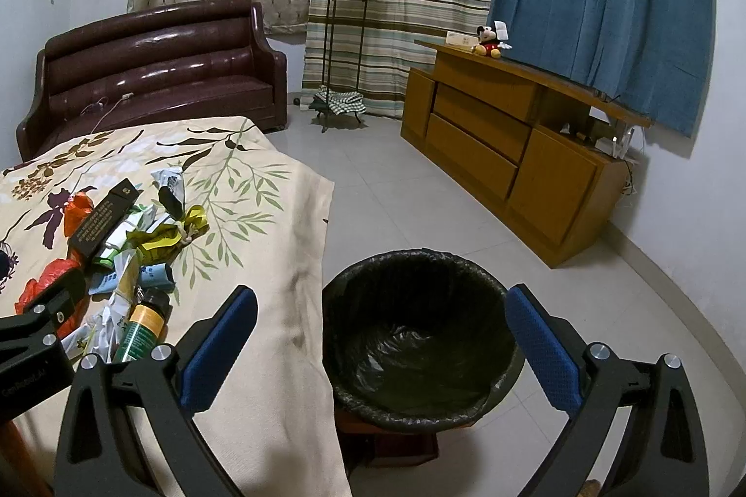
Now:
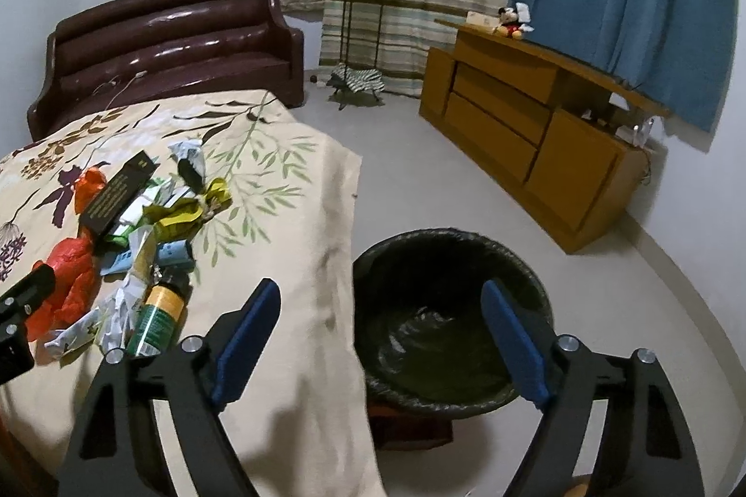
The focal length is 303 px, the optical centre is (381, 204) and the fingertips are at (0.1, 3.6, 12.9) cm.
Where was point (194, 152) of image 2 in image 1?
[174, 179]
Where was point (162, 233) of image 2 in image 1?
[145, 257]
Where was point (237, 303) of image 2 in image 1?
[209, 315]
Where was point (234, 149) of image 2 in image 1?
[212, 177]
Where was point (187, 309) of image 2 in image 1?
[167, 327]
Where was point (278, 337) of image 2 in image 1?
[248, 351]
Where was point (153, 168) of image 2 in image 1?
[136, 195]
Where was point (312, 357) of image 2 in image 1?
[280, 372]
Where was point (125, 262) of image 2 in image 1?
[111, 283]
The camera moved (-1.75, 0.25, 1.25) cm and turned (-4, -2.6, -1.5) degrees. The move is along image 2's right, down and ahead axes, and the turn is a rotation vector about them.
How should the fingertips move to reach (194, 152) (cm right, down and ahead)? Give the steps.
In image 1: (174, 179)
Lens distortion: too large to triangulate
Estimated depth ≈ 25.4 cm
Right of the camera ≈ -18.6 cm
Down from the camera ≈ -5.2 cm
Offset = (right, down, depth) − fingertips = (-18.6, -5.2, 25.4) − (0.1, 3.6, 12.9) = (-18.7, -8.8, 12.5) cm
Between the fingers? no
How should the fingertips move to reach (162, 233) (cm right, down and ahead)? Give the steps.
In image 1: (145, 257)
Lens distortion: too large to triangulate
Estimated depth ≈ 17.3 cm
Right of the camera ≈ -15.6 cm
Down from the camera ≈ 2.1 cm
Offset = (right, down, depth) − fingertips = (-15.6, 2.1, 17.3) − (0.1, 3.6, 12.9) = (-15.7, -1.5, 4.4) cm
Between the fingers? no
